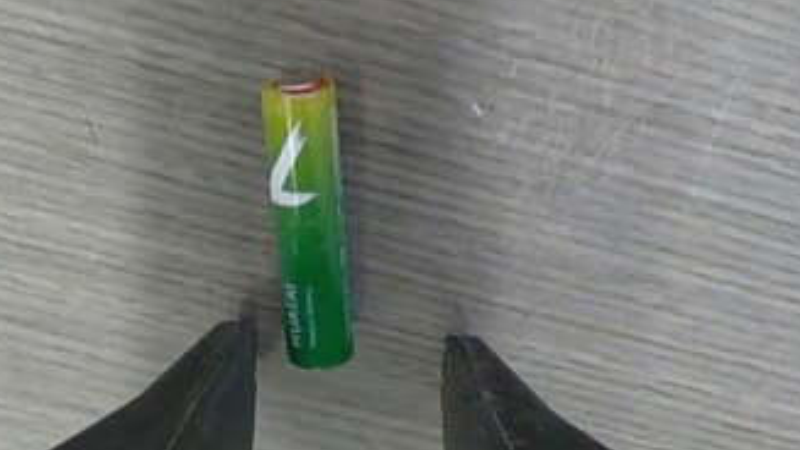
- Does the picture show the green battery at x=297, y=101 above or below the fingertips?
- The green battery at x=297, y=101 appears above the fingertips in the picture.
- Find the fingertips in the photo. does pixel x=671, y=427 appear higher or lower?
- In the photo, pixel x=671, y=427 appears lower than the fingertips.
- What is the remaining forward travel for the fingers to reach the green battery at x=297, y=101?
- The green battery at x=297, y=101 is 1.3 centimetres ahead.
